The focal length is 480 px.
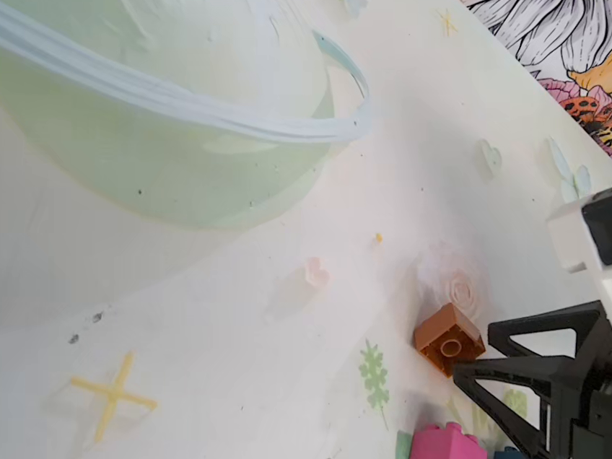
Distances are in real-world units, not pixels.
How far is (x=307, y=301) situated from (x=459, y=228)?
0.551 ft

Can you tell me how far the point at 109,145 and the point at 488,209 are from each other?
30.7 centimetres

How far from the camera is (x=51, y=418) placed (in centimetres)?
18.8

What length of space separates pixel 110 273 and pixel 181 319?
0.03 meters

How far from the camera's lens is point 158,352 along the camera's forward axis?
0.708 ft

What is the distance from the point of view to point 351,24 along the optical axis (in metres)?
0.37

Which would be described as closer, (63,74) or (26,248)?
(26,248)

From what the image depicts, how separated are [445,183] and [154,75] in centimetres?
22.9

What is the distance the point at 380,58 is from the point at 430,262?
0.16m

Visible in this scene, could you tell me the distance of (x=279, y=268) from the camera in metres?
0.26

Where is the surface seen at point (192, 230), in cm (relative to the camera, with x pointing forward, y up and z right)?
(24.2, -0.1, -5.2)

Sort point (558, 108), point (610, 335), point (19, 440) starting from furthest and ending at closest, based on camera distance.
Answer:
1. point (558, 108)
2. point (610, 335)
3. point (19, 440)

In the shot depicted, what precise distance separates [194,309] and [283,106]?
0.13 metres

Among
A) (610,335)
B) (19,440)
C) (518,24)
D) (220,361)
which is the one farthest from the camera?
(518,24)

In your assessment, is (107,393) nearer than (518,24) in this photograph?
Yes

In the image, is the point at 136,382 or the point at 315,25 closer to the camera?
the point at 136,382

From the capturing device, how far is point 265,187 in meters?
0.28

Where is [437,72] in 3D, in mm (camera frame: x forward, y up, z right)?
(434, 135, 122)

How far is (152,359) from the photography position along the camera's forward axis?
8.40 inches

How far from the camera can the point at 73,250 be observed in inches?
8.28

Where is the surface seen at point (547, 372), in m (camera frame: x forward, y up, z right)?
(0.255, -0.075, 0.136)

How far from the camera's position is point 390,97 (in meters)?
0.38

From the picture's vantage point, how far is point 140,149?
0.790 feet
